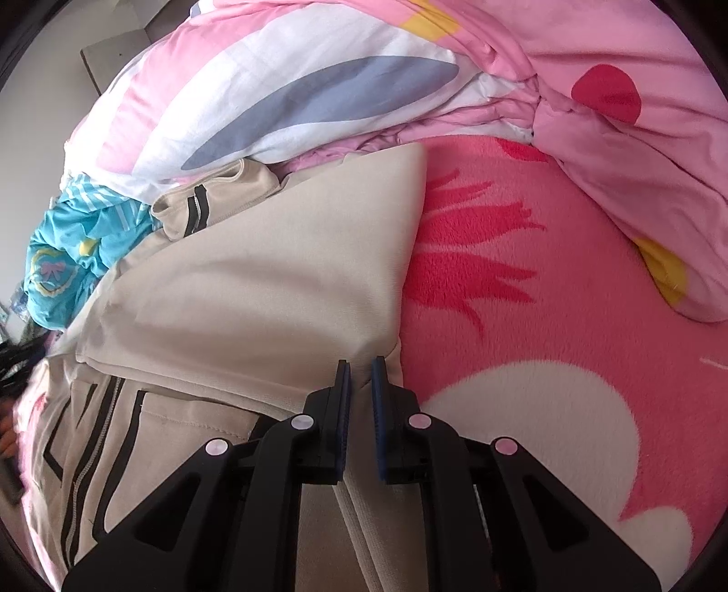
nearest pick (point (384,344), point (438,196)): Point (384,344).
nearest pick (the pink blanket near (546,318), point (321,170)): The pink blanket near (546,318).
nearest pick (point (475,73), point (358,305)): Point (358,305).
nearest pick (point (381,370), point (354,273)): Point (381,370).
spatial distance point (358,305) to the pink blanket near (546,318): 0.084 m.
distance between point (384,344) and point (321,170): 0.191 m.
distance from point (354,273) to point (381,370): 0.052 m.
